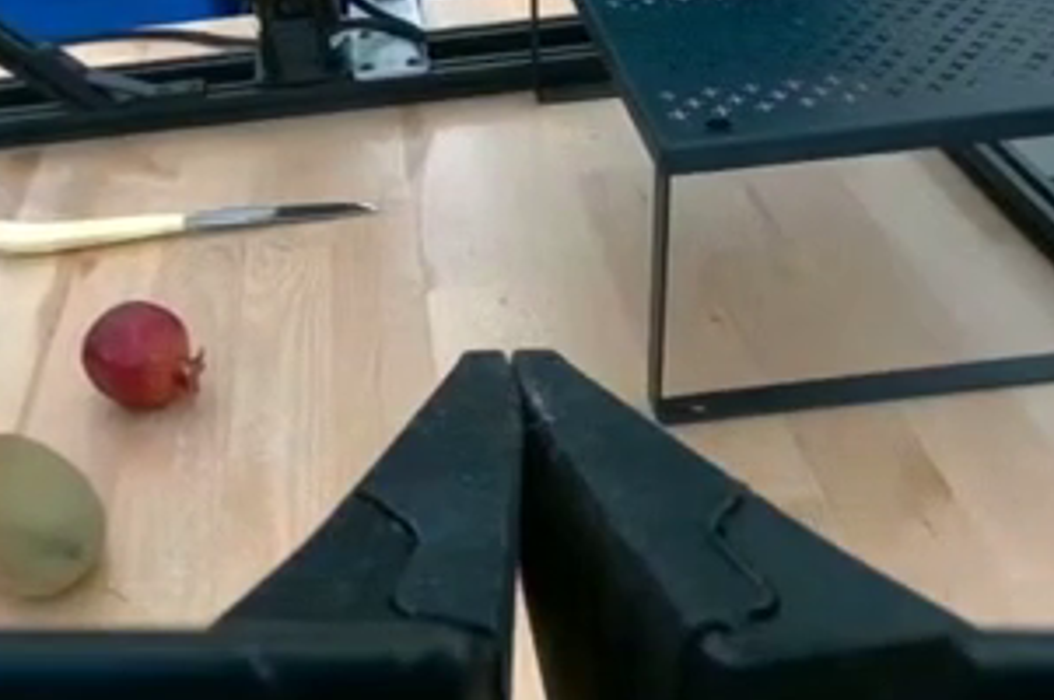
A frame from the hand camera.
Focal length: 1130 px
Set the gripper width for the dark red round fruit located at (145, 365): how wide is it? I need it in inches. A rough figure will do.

2 inches, roughly.

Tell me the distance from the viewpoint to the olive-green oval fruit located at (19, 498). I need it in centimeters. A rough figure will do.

Depth: 41 centimeters.

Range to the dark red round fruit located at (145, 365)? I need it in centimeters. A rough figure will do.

Estimated at 50 centimeters.

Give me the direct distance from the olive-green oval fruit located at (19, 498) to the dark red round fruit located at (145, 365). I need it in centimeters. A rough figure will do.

My estimate is 9 centimeters.

